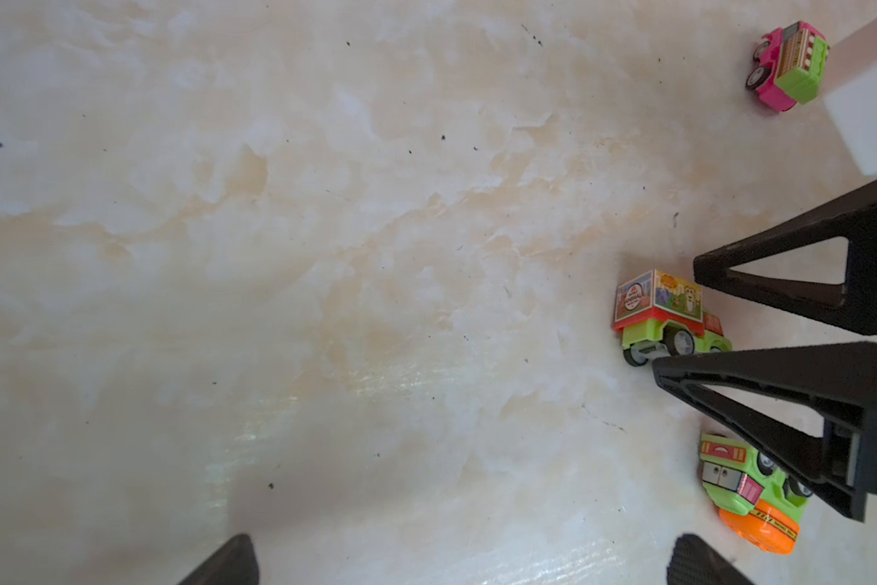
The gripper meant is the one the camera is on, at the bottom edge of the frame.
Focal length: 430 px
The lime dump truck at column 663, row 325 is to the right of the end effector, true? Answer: Yes
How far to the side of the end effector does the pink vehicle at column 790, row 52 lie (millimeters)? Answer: Right: 193 millimeters
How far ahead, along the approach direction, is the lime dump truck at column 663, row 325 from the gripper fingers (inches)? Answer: 4.1 inches
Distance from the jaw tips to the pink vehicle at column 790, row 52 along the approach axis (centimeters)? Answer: 22.2 centimeters
